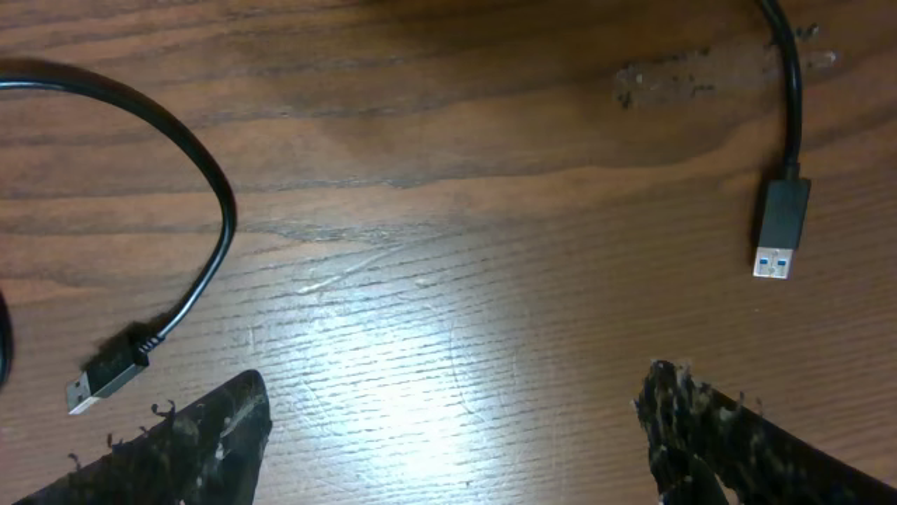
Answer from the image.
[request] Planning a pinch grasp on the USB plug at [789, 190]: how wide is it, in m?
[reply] I'd say 0.014 meters.
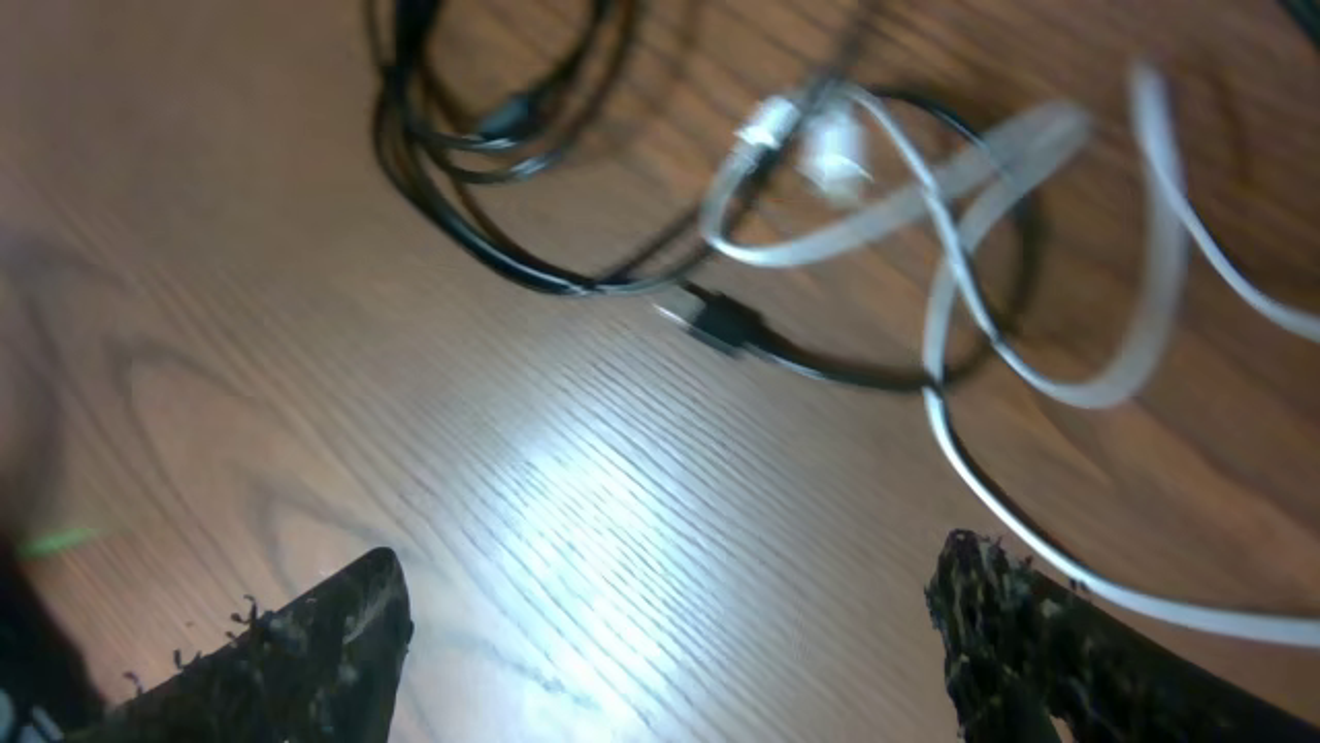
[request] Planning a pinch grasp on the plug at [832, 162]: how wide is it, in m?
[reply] I'd say 0.021 meters.
